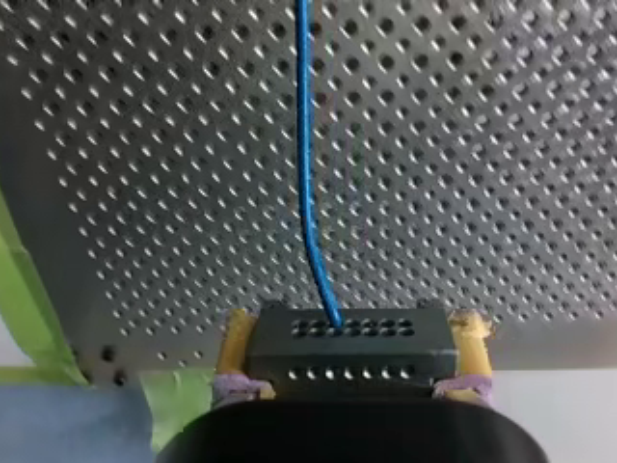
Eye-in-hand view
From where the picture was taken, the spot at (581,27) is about 30.4 centimetres away.
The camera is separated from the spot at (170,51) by 32.2 centimetres.
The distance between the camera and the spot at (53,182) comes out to 37.5 centimetres.
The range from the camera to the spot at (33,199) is 38.4 centimetres.
